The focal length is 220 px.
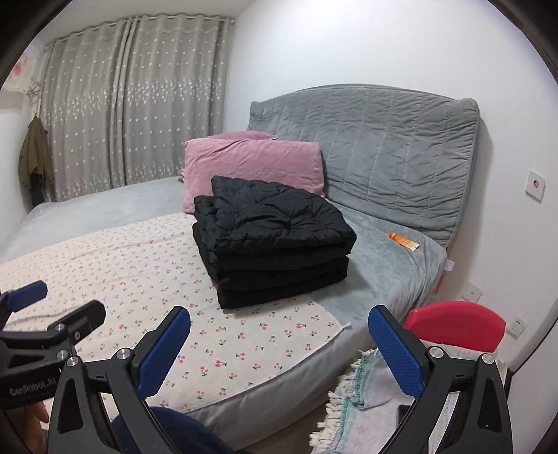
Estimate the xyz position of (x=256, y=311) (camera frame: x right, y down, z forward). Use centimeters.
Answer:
(-4.5, 12.4, 39.1)

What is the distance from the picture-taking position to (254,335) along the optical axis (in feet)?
1.11

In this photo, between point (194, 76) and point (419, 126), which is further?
point (194, 76)

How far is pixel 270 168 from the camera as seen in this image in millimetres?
903

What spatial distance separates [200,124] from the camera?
7.702 ft

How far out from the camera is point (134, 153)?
6.571 ft

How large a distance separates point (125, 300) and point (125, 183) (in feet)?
8.14

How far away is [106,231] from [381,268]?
3.132 feet

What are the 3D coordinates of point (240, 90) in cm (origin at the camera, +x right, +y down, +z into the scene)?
(-47.3, -180.9, 203.8)

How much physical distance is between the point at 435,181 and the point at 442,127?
242mm

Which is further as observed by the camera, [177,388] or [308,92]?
[308,92]

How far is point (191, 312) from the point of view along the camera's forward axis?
1.211 ft

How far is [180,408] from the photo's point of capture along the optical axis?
0.671ft

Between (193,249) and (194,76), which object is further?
(194,76)

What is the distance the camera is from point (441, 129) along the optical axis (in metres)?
0.60

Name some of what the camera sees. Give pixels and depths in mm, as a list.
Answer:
- grey headboard (390, 147): 810 mm

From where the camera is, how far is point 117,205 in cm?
91.1

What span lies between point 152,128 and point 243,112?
113.7 centimetres
